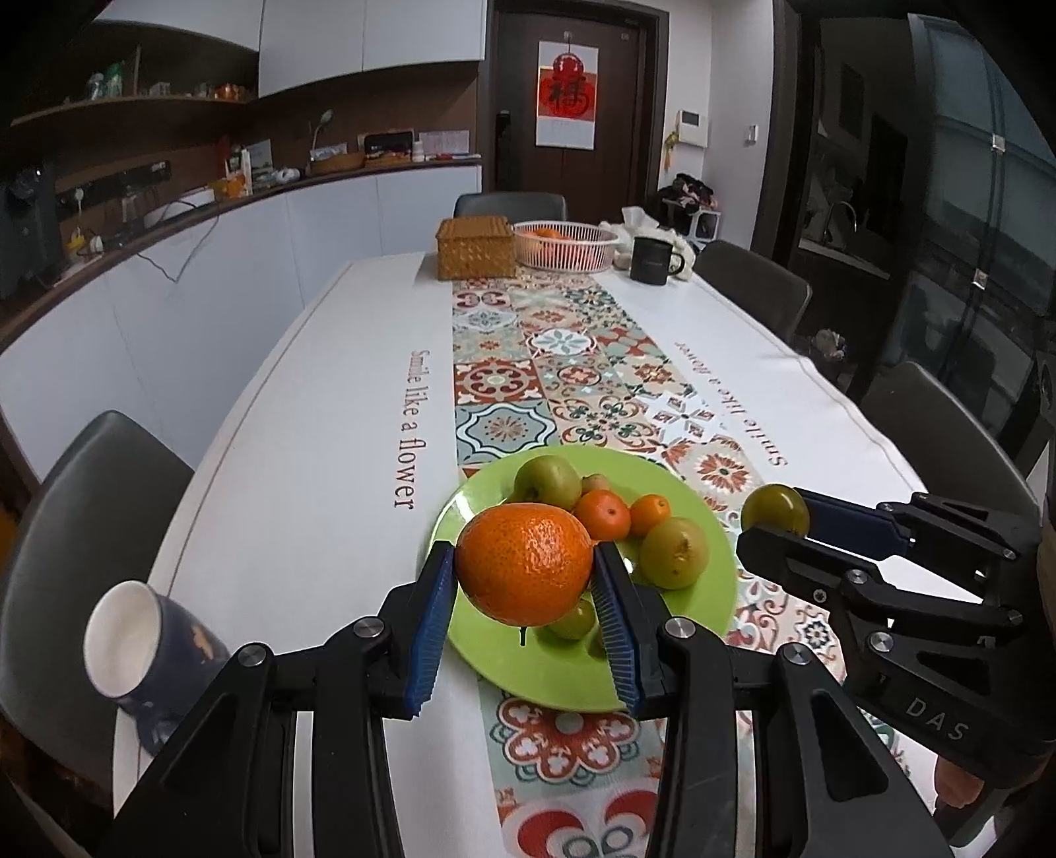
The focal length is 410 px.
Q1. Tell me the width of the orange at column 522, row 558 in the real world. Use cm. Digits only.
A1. 3.7

